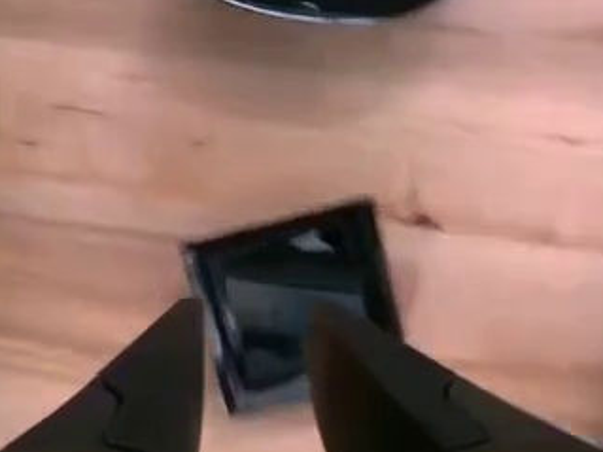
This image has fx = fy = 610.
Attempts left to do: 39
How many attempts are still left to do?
39 attempts
Give me the depth of the small square plate at pixel (297,301). (Unit: meters)
Looking through the camera, the small square plate at pixel (297,301) is about 0.208 m away.
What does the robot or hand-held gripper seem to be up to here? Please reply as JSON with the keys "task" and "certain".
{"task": "reaching toward or hovering over a dark square object on a wooden surface", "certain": false}
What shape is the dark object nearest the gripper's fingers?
It looks roughly square, with straight edges.
What's the camera's distance to the point at (280,227)? (Unit: meters)
Seen from the camera, the point at (280,227) lies at a depth of 0.202 m.
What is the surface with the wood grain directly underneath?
a dark, shiny square object and another dark, glossy object
